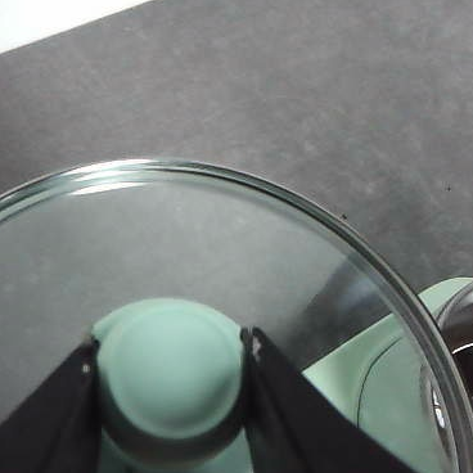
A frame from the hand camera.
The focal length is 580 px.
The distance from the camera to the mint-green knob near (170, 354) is 108 mm.
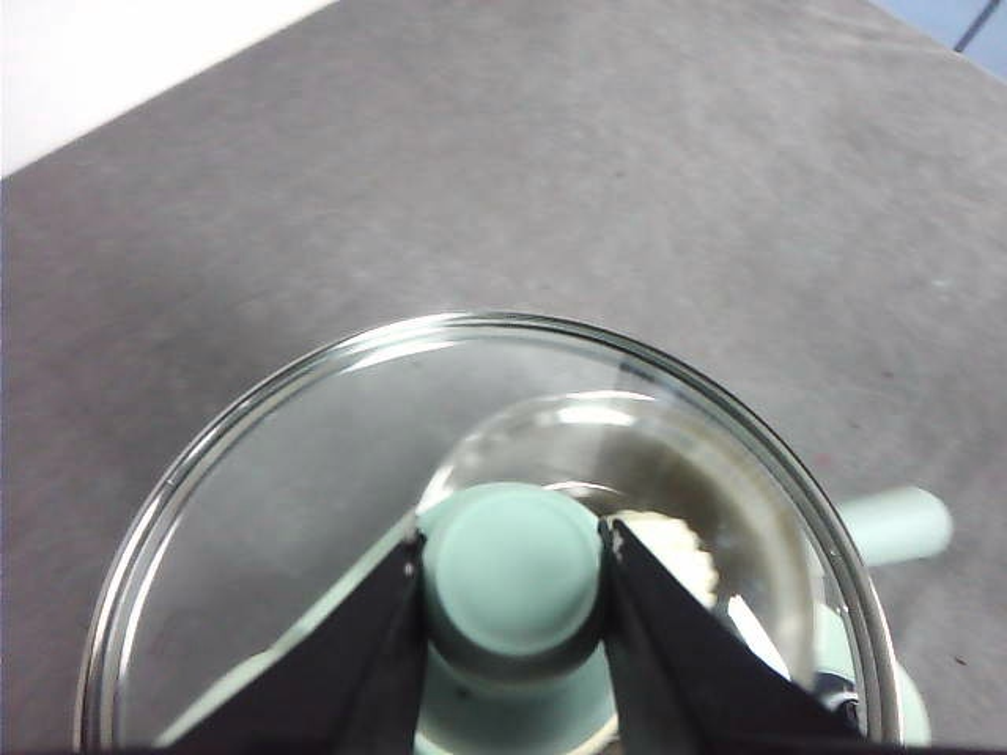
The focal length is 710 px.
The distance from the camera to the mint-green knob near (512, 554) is 108 mm.
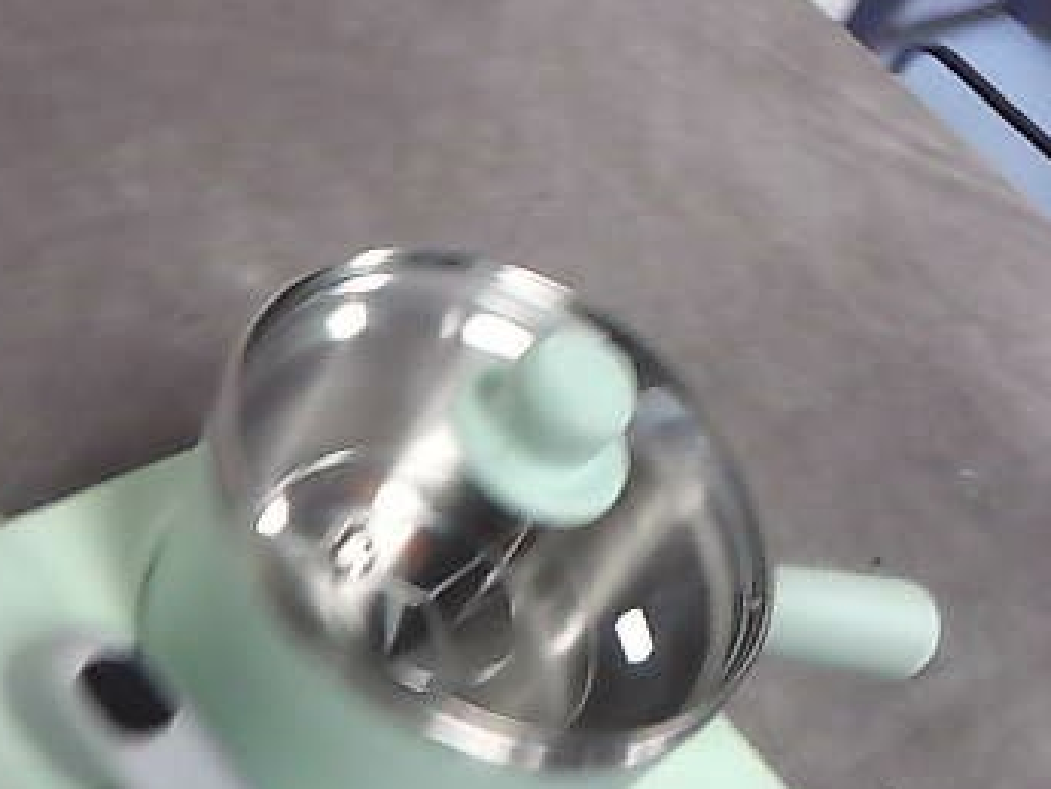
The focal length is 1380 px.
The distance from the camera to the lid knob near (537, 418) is 332 mm.
